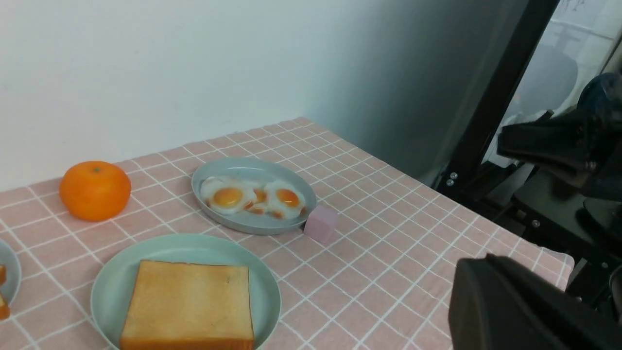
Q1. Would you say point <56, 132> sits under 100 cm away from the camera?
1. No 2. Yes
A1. 2.

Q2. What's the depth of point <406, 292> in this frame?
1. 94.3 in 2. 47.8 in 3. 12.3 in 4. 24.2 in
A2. 4.

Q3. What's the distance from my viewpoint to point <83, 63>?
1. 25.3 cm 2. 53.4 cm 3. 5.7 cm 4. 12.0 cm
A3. 2.

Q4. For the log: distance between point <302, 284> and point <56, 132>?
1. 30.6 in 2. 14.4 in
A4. 2.

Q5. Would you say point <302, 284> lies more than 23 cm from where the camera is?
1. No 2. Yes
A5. 2.

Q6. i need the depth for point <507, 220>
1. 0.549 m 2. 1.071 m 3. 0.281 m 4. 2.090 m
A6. 2.

